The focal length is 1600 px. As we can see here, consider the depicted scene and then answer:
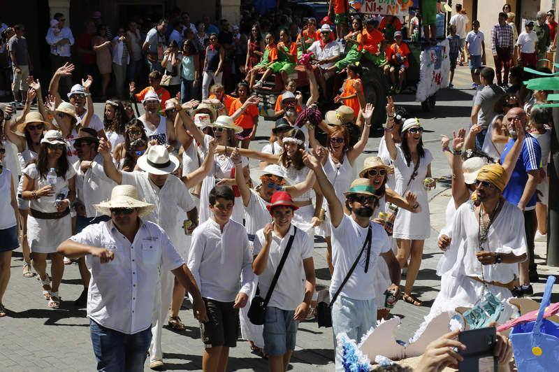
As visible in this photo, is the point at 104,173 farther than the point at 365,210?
Yes

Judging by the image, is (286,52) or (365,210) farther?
(286,52)

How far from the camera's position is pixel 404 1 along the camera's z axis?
114 feet

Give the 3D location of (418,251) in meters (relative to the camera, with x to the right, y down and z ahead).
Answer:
(1.45, 0.68, 16.72)

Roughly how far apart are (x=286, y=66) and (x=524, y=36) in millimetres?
13710

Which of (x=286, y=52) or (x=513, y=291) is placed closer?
(x=513, y=291)

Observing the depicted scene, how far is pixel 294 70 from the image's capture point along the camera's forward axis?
3256 centimetres

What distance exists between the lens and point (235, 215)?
1602 centimetres

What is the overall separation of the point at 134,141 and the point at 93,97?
24392 mm

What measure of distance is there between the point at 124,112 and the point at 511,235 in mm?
8995

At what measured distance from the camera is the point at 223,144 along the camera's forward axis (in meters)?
16.7

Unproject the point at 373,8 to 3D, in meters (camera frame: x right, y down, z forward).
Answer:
(2.06, -3.89, 35.16)

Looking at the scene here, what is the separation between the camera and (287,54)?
3288 centimetres

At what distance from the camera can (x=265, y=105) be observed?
32.5 m

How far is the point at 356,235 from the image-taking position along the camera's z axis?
1159 centimetres

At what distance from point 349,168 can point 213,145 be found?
2157mm

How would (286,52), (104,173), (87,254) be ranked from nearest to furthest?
(87,254) → (104,173) → (286,52)

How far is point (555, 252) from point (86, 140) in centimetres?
578

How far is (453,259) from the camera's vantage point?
12.3 m

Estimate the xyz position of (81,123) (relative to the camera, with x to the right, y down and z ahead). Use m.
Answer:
(-2.54, -0.80, 20.51)

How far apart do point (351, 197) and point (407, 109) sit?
27.6 meters

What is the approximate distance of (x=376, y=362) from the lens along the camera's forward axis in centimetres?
778

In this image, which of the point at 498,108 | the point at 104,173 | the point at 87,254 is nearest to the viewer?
the point at 87,254
